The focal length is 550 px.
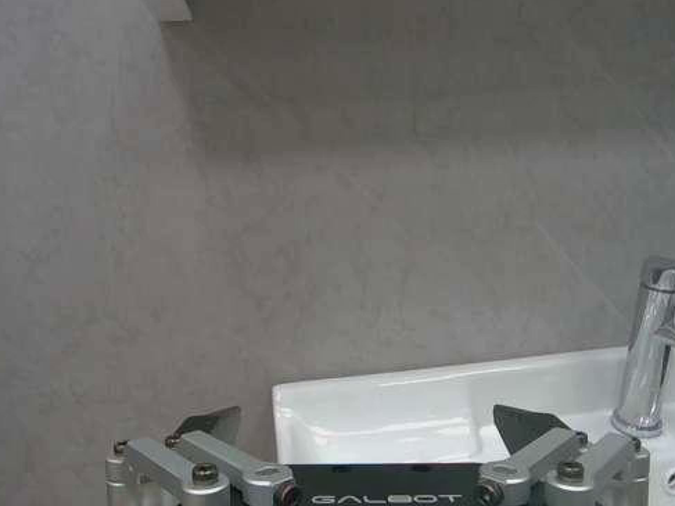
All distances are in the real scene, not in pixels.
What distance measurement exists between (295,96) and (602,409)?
48.5 cm

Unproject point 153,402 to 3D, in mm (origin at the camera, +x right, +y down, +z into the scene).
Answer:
(-200, 163, 584)

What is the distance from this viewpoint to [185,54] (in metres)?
0.52

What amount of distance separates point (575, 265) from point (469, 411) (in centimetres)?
20.2

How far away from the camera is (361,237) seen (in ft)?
1.87

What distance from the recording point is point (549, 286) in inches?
24.01

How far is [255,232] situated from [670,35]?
1.543 ft

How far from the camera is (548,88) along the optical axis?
1.849 feet

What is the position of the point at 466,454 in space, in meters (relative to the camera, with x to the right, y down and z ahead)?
(0.134, 0.209, 0.554)

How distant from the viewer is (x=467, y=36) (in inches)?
21.34

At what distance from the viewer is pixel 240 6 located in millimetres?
514

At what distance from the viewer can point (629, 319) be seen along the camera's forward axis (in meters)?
0.63

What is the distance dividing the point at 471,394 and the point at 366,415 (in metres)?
0.12

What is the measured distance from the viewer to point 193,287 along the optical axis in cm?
56.4

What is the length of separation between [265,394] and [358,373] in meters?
0.10

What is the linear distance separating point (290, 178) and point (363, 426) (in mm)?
268

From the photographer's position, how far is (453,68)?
1.792ft

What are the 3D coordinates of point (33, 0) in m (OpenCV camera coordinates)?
(-0.270, -0.223, 0.500)
